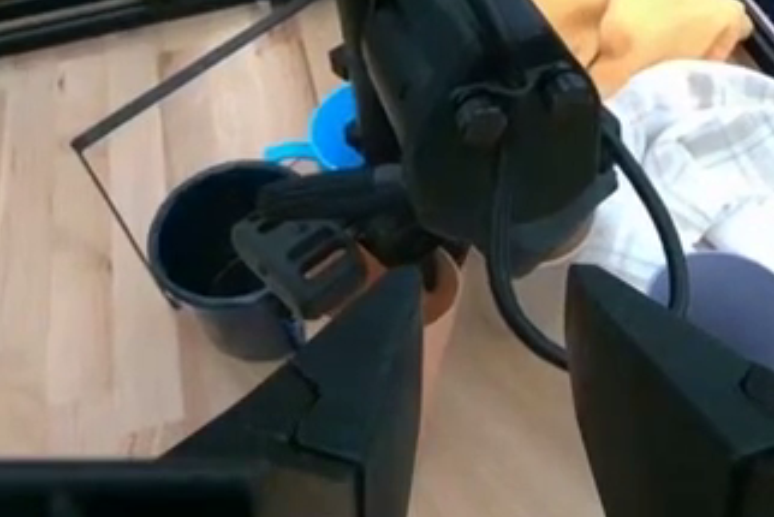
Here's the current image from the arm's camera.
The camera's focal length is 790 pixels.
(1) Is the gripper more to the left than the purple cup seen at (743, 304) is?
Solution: Yes.
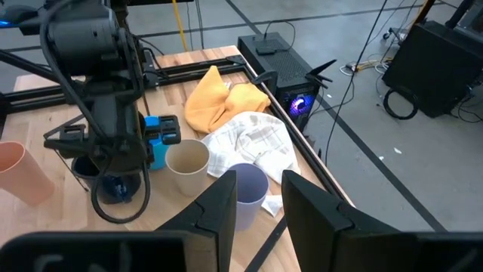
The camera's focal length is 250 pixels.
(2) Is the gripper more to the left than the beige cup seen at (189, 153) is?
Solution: No.
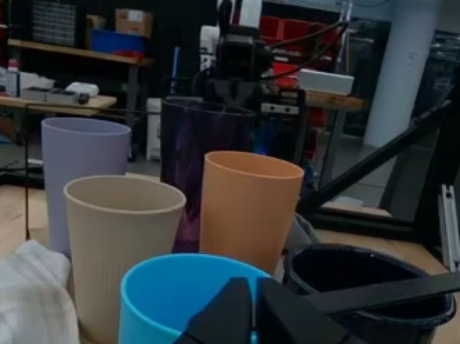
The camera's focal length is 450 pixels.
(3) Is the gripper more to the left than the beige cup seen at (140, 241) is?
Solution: No.
